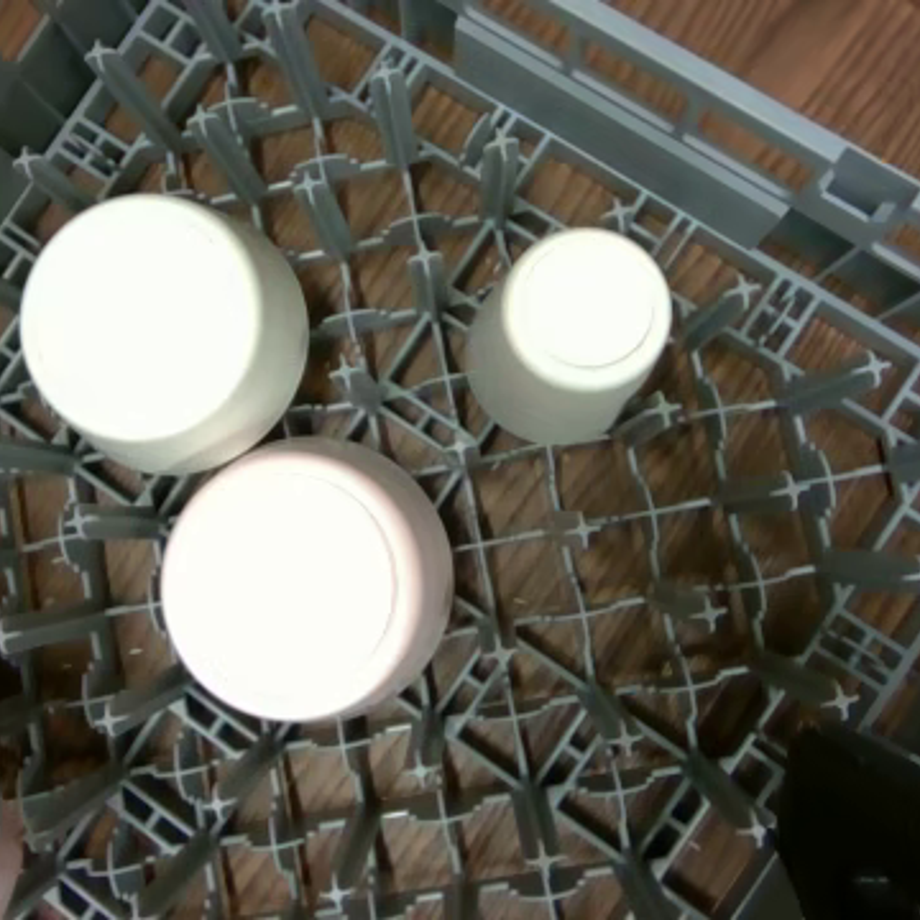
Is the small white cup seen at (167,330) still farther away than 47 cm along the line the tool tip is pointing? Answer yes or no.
no
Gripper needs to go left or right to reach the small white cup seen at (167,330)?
left
